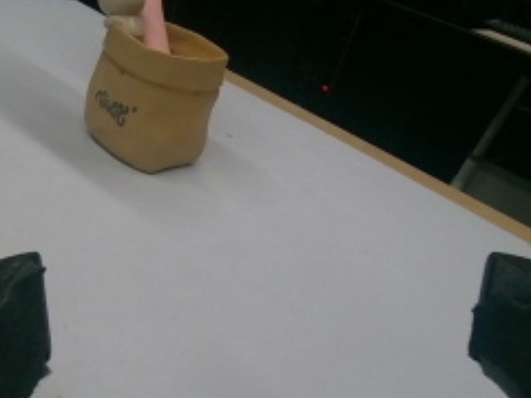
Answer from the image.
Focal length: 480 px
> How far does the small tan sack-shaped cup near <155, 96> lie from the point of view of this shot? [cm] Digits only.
28.1
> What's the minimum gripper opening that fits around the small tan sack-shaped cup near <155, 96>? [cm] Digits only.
7.8
